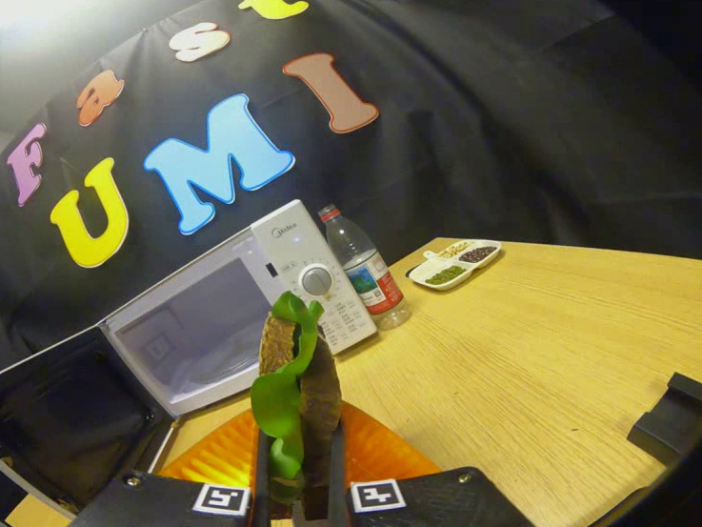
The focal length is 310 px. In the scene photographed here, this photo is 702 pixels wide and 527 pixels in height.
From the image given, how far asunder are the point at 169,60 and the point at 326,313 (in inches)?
40.08

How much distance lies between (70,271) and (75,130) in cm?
57.3

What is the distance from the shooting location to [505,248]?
51.2 cm

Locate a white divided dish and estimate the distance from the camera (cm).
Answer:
(454, 265), 52.7 cm

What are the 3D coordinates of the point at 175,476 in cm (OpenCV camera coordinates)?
(-5.1, 7.6, 6.3)

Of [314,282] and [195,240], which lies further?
[195,240]

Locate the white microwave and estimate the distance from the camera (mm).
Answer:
(316, 282), 411 mm

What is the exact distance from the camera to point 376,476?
75 mm

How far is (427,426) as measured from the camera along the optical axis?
0.229m

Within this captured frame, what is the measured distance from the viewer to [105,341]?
0.344 m

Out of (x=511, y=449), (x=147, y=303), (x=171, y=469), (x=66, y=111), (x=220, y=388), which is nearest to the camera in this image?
(x=171, y=469)

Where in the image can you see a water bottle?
(369,273)

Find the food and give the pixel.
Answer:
[302, 373]

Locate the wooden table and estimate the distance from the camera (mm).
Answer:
(538,363), 228 mm

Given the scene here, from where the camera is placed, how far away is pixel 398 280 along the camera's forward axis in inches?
25.22

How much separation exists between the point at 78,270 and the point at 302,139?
77.2 centimetres

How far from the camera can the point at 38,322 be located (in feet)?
2.070

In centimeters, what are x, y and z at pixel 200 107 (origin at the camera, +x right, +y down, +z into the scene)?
(-38.1, -49.7, 67.4)

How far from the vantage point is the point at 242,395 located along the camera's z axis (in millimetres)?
428

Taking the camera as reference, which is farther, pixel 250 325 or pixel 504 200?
pixel 504 200

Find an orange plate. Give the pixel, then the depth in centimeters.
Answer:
[392,452], 8.9 centimeters

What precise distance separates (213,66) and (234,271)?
769 millimetres

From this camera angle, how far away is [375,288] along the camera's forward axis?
44.3 centimetres
